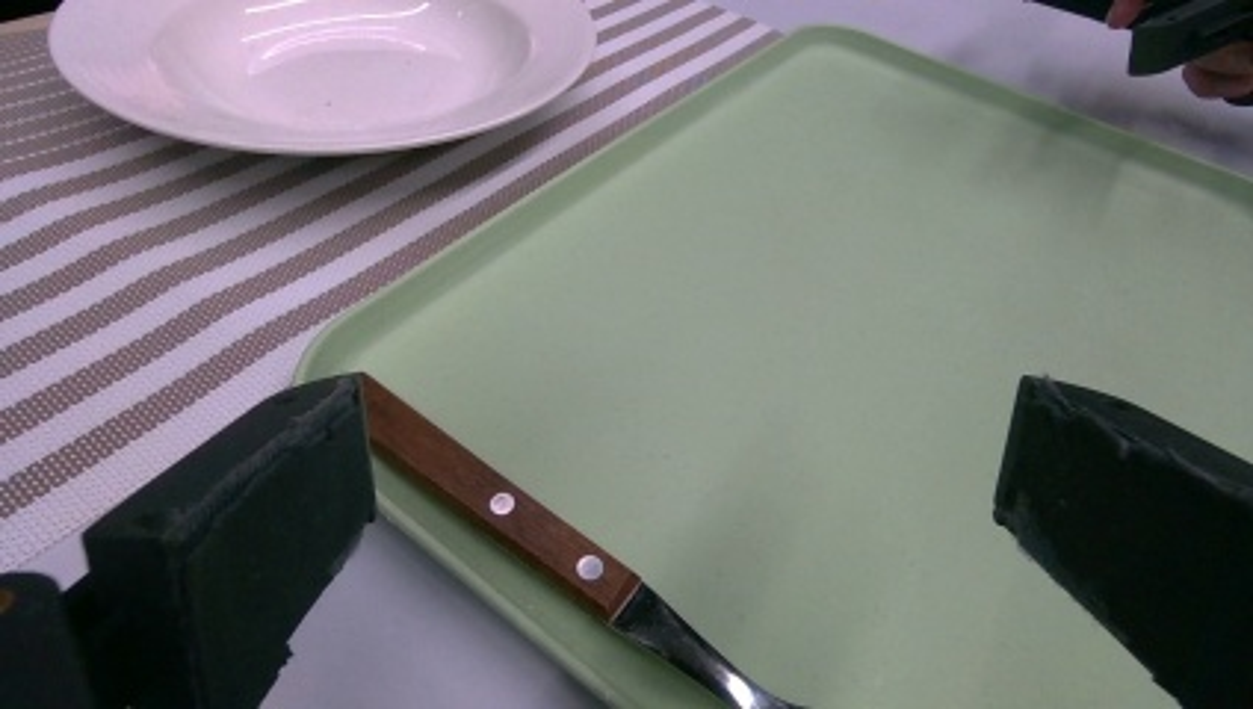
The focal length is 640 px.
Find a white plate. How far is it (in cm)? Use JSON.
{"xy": [311, 78], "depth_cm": 29.1}
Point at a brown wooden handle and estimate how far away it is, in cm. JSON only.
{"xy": [421, 450], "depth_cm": 16.8}
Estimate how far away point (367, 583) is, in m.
0.16
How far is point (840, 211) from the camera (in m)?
0.28
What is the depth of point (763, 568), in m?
0.17
